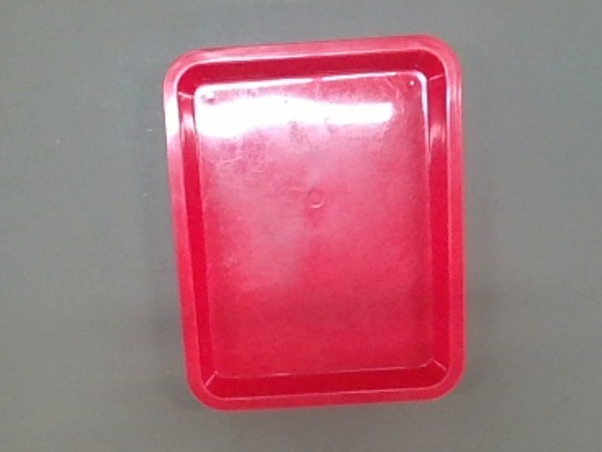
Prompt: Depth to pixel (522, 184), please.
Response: Maybe 61.6 centimeters.

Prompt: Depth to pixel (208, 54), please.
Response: Maybe 57.0 centimeters.

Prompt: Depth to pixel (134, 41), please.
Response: Maybe 59.8 centimeters.

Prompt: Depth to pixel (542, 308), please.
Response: Maybe 62.5 centimeters.

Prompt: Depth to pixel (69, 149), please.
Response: Maybe 60.2 centimeters.

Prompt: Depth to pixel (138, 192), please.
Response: Maybe 60.7 centimeters.

